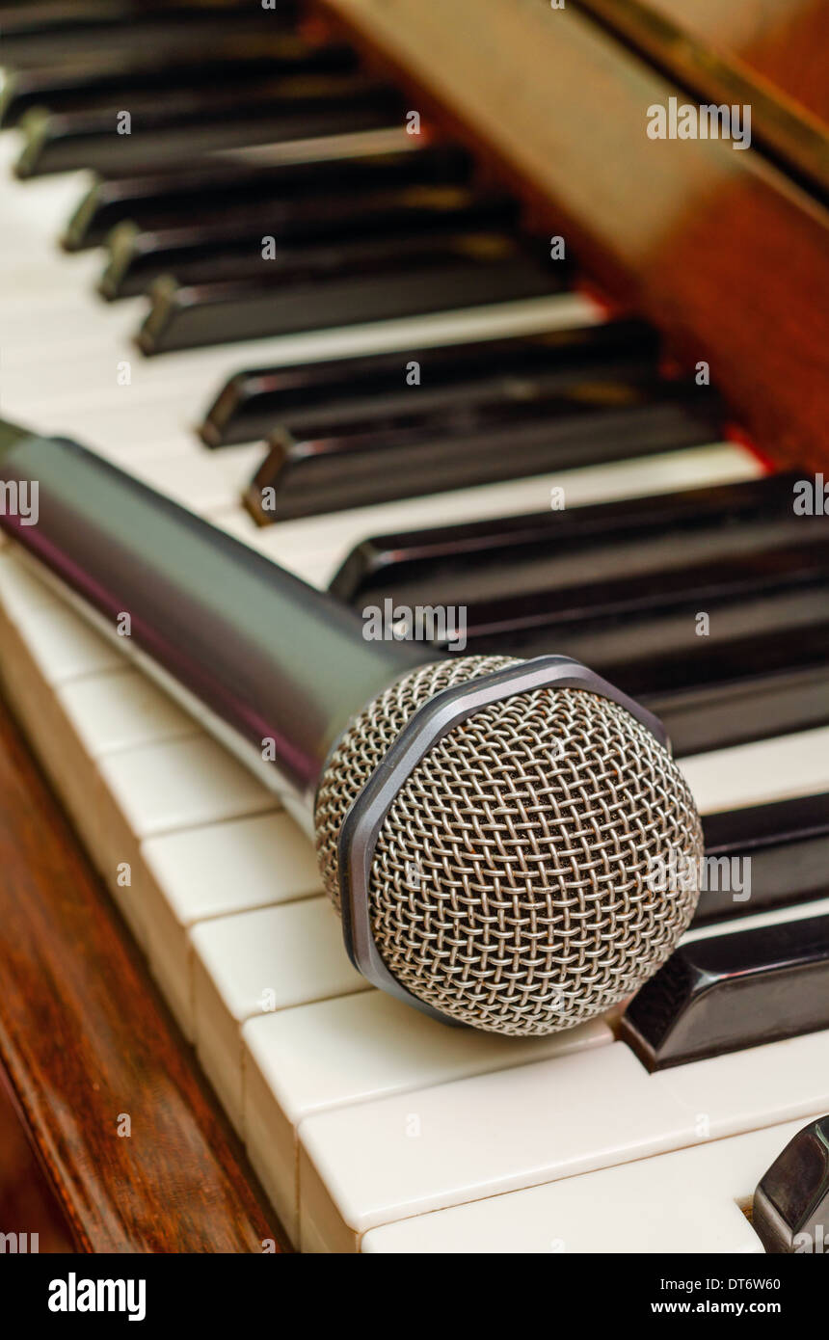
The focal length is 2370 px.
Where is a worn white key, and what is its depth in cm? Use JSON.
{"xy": [611, 1206], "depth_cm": 30.0}
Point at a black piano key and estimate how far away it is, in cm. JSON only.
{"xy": [474, 442], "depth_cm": 42.4}
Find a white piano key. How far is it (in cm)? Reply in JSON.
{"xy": [485, 502], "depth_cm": 41.6}
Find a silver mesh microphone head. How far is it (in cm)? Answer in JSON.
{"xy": [519, 852], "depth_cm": 29.9}
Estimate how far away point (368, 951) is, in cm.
31.1
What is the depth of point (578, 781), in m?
0.303
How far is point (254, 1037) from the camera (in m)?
0.323
